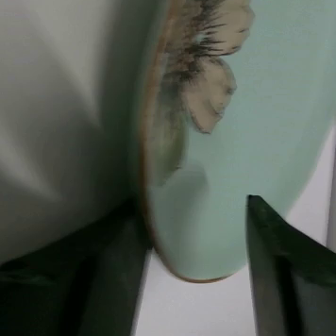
* **sensor-to-point at x=192, y=73 distance (cm):** 12.2
* **the point at x=320, y=255 z distance from camera (cm):** 8.1
* **sensor-to-point at x=81, y=243 distance (cm):** 9.4
* **the point at x=233, y=247/the point at x=120, y=189 farther from lens:** point at x=233, y=247
* **the cream flower near x=211, y=61 depth value (cm):** 12.7
* **the point at x=8, y=225 distance to camera (cm):** 10.8
* **the point at x=228, y=335 depth (cm):** 31.4
* **3D distance between the cream flower near x=211, y=61 and the point at x=8, y=225 (cm):** 8.1
